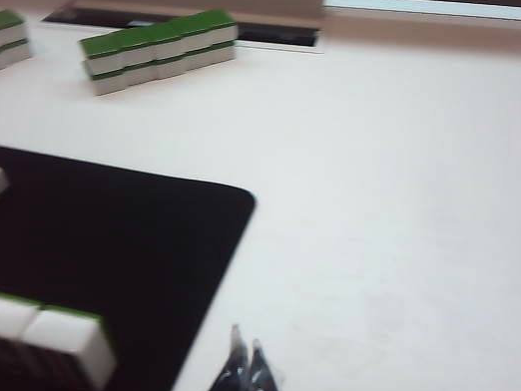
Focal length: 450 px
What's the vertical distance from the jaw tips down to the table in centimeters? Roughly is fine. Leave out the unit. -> 16
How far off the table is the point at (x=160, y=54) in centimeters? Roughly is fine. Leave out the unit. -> 3
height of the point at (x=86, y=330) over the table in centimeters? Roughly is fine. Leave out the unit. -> 5
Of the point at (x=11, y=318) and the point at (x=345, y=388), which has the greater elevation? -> point at (x=11, y=318)
